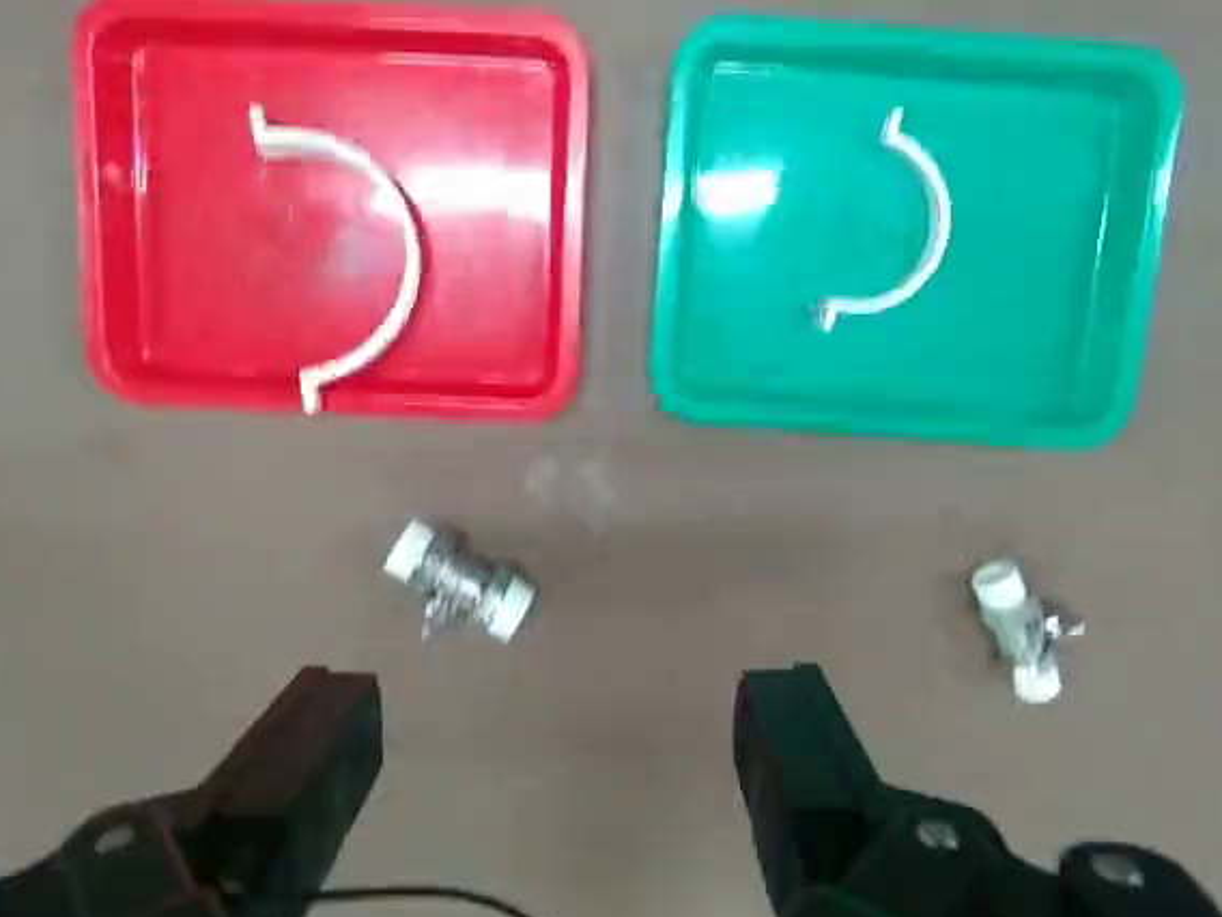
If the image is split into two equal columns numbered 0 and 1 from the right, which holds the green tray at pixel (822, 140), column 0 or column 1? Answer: column 0
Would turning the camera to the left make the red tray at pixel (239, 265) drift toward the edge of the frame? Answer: no
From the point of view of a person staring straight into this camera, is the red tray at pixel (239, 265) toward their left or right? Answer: right
